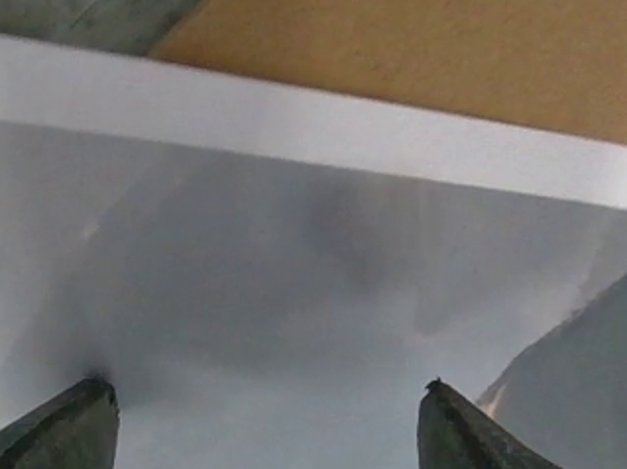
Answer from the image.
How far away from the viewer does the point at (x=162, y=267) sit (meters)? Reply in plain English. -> The point at (x=162, y=267) lies at roughly 0.136 m from the camera.
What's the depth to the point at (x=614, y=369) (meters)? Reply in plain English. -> The z-distance from the camera to the point at (x=614, y=369) is 0.185 m.
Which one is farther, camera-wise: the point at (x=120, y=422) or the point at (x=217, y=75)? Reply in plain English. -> Comparing the point at (x=217, y=75) and the point at (x=120, y=422), the more distant object is the point at (x=120, y=422).
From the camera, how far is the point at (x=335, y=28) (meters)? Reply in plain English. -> Measured from the camera, the point at (x=335, y=28) is 0.118 m away.
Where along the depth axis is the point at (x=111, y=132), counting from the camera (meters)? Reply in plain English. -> The estimated depth of the point at (x=111, y=132) from the camera is 0.119 m.
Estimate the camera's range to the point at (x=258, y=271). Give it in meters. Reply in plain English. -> The distance from the camera to the point at (x=258, y=271) is 0.141 m.
